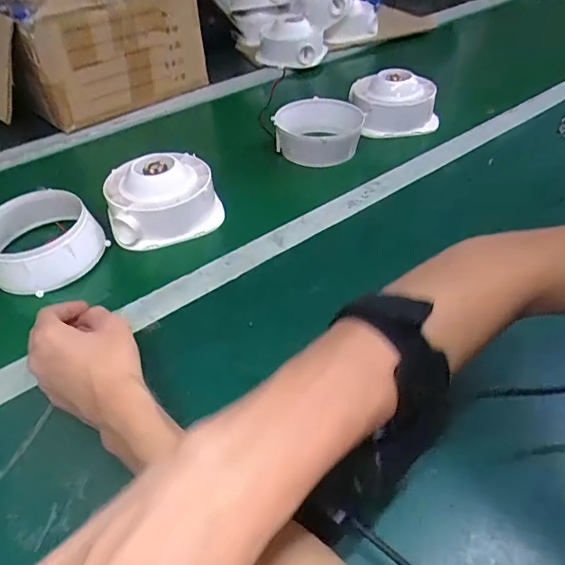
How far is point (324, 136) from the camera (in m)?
0.680
